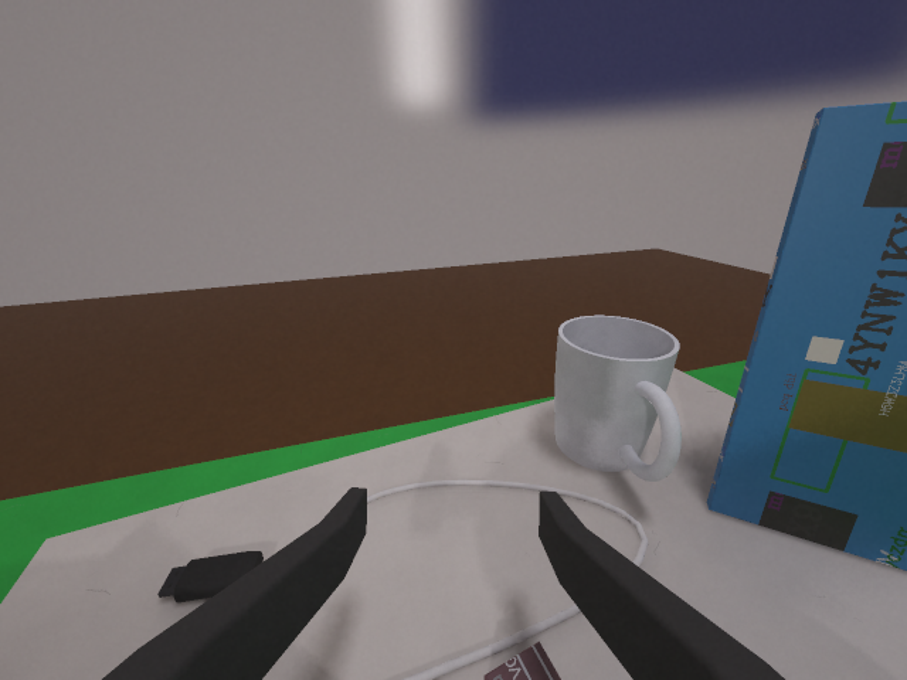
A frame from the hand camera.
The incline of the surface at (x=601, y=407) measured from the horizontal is 87°.
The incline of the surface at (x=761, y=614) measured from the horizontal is 0°.
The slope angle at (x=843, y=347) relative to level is 78°.
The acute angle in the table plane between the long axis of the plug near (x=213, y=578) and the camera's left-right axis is 9°.
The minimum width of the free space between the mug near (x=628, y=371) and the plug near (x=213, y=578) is 21.1 cm.
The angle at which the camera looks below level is 25°.
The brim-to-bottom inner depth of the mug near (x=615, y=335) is 9.2 cm.
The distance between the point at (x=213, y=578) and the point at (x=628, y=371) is 25.9 cm.
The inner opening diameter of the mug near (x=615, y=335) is 7.2 cm.
